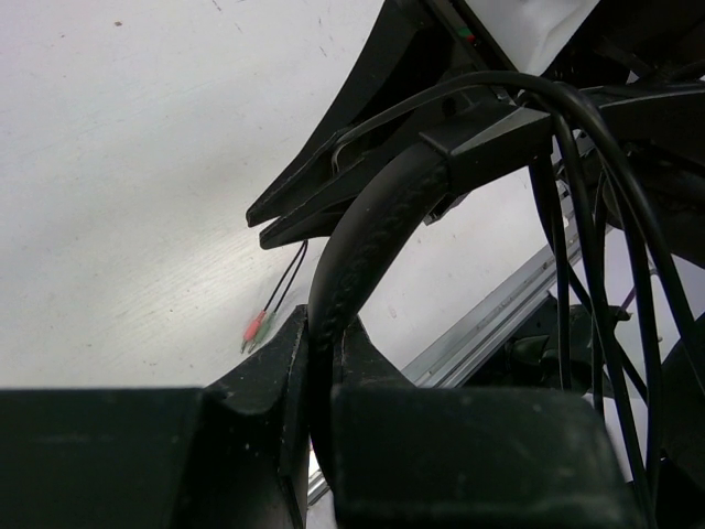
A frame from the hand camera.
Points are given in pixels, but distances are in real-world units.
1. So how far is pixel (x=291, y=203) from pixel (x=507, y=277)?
41.9cm
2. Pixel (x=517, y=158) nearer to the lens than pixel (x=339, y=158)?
yes
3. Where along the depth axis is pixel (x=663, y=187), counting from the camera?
10.9cm
